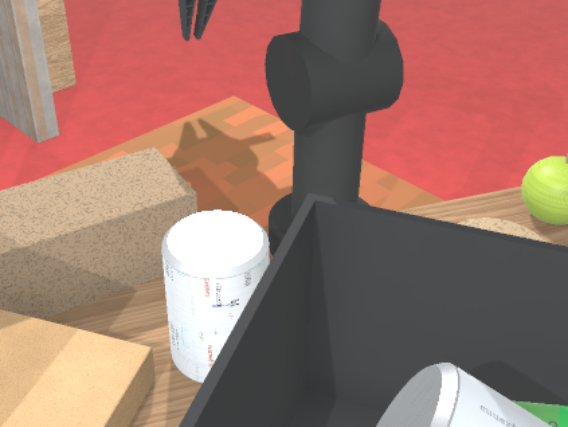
| nearer the camera, point (104, 188) or the can at (210, 283) | The can at (210, 283) |
| camera depth of point (137, 337) | 58.7 cm |
| point (129, 278) distance from lens | 62.7 cm |
